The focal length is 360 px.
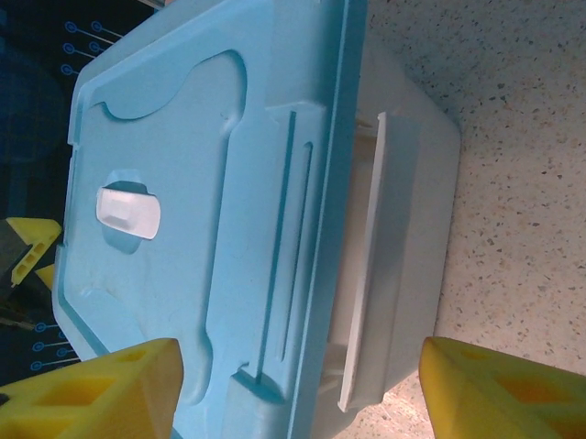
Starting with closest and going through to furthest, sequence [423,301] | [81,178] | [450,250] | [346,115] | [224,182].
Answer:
[346,115]
[224,182]
[423,301]
[450,250]
[81,178]

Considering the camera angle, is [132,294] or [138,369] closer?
[138,369]

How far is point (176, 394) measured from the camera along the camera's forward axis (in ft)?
0.296

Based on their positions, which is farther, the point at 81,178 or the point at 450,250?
the point at 81,178

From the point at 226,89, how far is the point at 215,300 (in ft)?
0.290

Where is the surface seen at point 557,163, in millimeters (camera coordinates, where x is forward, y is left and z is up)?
(213, -158, 34)

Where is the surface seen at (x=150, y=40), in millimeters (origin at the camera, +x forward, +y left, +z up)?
(206, 82, 103)

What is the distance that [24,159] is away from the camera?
23.73 inches

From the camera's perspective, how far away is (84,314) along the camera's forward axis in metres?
0.276

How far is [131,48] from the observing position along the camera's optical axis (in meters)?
0.228

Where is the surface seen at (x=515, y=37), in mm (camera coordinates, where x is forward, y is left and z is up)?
(231, -145, 118)

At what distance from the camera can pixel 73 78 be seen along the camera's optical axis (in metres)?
0.637

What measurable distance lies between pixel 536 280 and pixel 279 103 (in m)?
0.196

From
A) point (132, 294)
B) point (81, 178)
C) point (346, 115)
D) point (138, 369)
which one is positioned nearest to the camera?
point (138, 369)

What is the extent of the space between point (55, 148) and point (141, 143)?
1.767 feet

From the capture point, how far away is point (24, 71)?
1.933 feet

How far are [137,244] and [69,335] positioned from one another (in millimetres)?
149

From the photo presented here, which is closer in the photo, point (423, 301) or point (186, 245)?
point (186, 245)

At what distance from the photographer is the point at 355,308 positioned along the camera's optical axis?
11.4 centimetres

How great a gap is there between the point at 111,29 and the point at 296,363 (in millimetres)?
763

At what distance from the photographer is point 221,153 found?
0.152 metres

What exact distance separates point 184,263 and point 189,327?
0.029 m

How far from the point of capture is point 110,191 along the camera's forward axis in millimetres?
238
